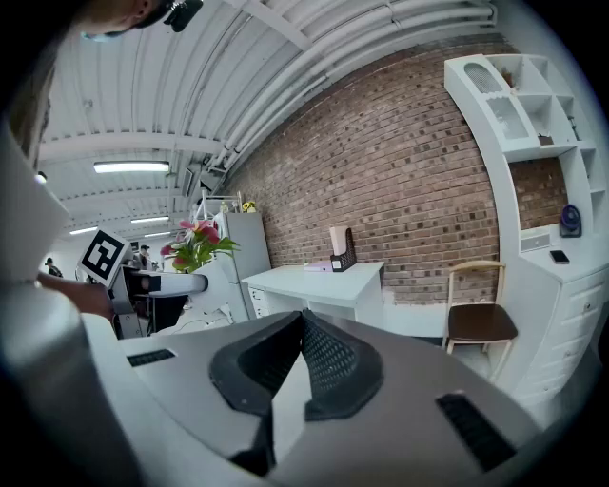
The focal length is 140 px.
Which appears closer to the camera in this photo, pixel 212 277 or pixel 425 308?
pixel 212 277

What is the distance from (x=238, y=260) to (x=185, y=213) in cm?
550.0

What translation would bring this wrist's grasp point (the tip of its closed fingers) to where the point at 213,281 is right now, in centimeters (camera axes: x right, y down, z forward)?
(-13.3, 0.7, 8.8)

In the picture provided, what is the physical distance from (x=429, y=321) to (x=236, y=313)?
7.106ft

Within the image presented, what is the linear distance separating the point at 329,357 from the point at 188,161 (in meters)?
3.635

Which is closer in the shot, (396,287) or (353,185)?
(396,287)

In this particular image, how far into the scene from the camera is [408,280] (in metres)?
0.939

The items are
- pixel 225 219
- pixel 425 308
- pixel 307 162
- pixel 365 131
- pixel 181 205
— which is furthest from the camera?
pixel 181 205

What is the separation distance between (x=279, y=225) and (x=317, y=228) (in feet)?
1.975

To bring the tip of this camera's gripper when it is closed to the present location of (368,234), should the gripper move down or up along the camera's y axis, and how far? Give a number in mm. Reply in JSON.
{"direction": "up", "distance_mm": 112}

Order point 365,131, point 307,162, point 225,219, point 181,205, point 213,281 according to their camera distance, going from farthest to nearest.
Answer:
point 181,205 → point 225,219 → point 307,162 → point 365,131 → point 213,281

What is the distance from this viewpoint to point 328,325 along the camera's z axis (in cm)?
8.1

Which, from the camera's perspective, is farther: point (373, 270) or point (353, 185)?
point (353, 185)

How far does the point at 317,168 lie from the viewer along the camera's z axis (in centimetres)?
133.9

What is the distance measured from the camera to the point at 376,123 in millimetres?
897

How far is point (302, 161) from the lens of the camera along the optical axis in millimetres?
1444

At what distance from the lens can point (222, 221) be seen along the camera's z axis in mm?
1553

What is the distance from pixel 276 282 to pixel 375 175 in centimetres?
116.0

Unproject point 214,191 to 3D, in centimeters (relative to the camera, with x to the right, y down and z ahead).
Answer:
(-223.1, -124.0, 311.2)

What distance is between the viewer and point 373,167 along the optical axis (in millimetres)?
998

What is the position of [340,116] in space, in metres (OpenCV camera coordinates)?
(0.331, -1.175, 1.076)

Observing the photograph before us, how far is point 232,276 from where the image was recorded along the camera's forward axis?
158.7 centimetres

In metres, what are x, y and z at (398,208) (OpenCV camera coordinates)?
(0.685, -0.242, 0.935)

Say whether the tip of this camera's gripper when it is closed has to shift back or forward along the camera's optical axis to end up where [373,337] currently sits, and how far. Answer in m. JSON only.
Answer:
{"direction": "back", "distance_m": 0.042}

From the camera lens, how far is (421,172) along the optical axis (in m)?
0.783

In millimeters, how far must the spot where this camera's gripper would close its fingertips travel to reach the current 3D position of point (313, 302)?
843

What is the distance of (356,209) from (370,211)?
123mm
